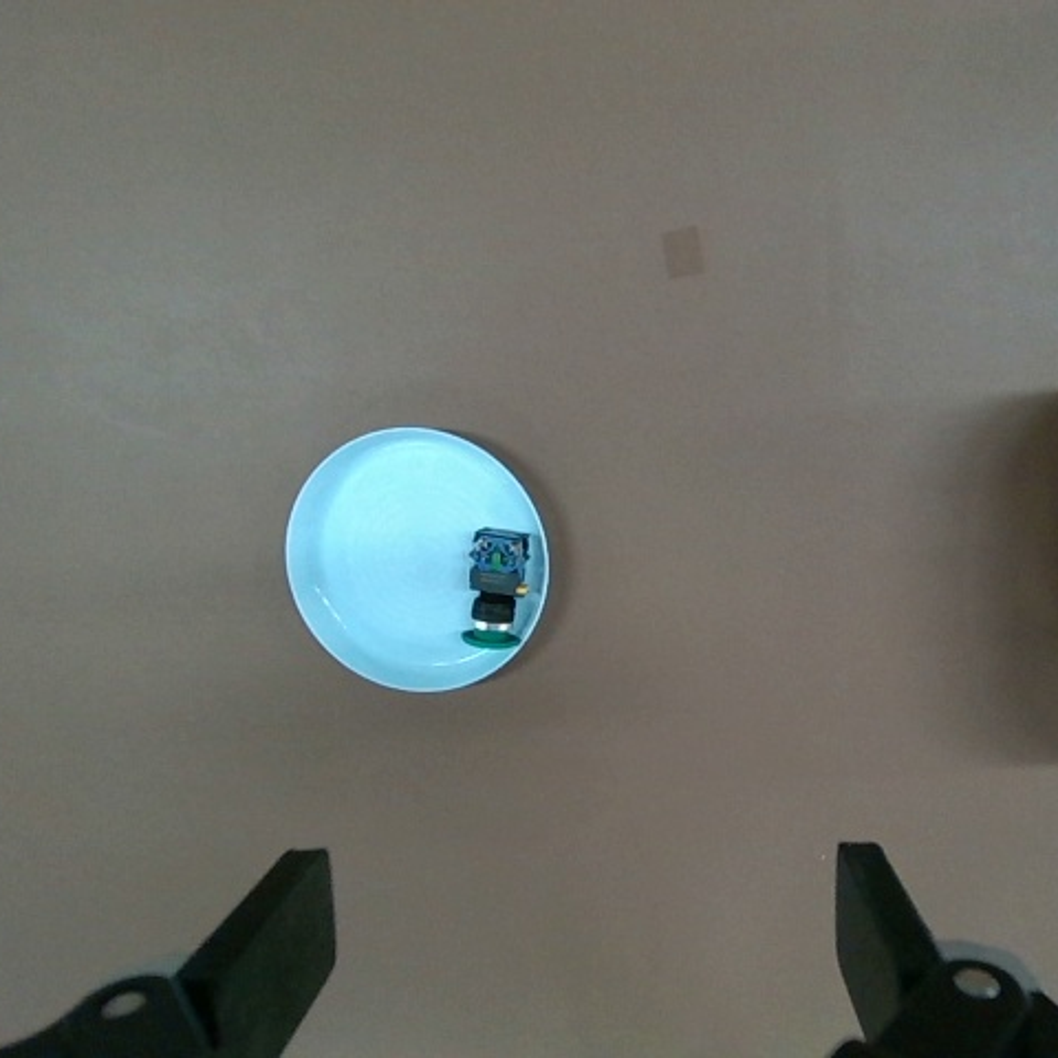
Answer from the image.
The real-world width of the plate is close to 0.182 m.
